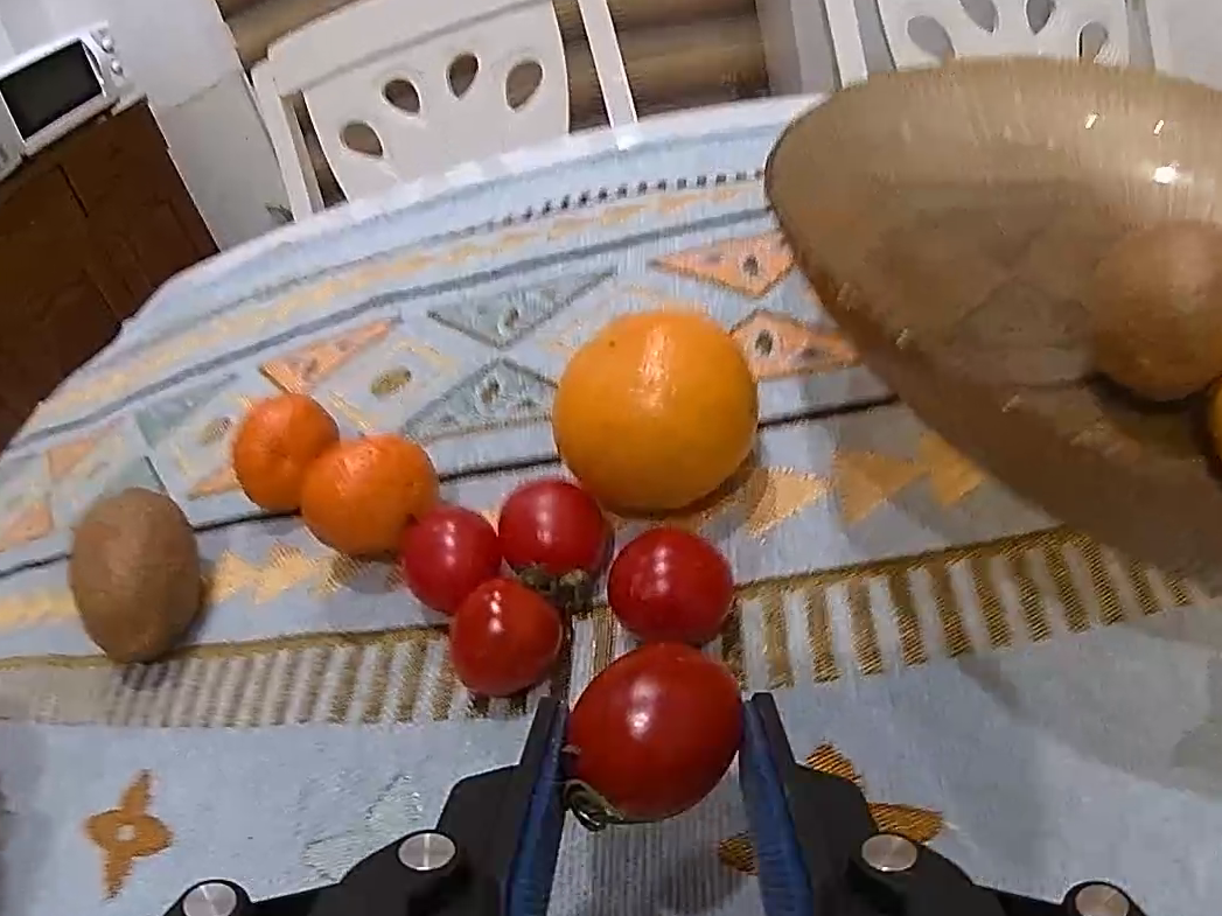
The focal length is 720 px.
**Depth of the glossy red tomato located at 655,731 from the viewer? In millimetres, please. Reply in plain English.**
The glossy red tomato located at 655,731 sits 109 mm from the camera.

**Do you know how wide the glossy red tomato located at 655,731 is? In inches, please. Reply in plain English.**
To grasp the glossy red tomato located at 655,731, the gripper must open about 1.2 in.

